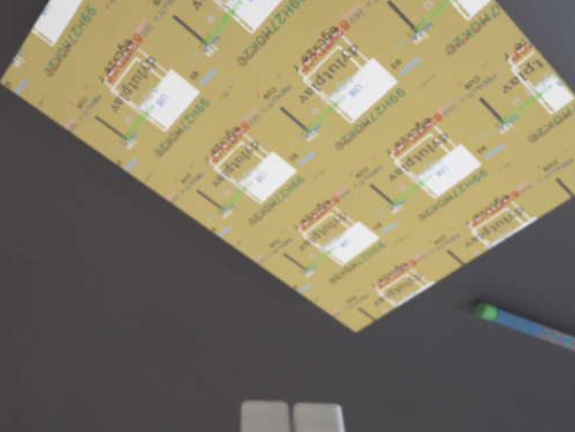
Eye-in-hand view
Question: In the actual world, the pencil @ <536, 330> is how far from the book @ <316, 105>?
1) 3 in
2) 8 in
3) 4 in
4) 13 in
Answer: 2)

Question: Which is nearer to us in this shot, the book @ <316, 105> or the point at <62, 194>?
1) the book @ <316, 105>
2) the point at <62, 194>
Answer: 1)

Question: Guess how far the pencil @ <536, 330> is from the lens.
1) 6 in
2) 12 in
3) 3 in
Answer: 2)

Question: Compare the depth of the point at <402, 190> and the point at <153, 316>. Which is farther?
1) the point at <153, 316>
2) the point at <402, 190>
Answer: 1)

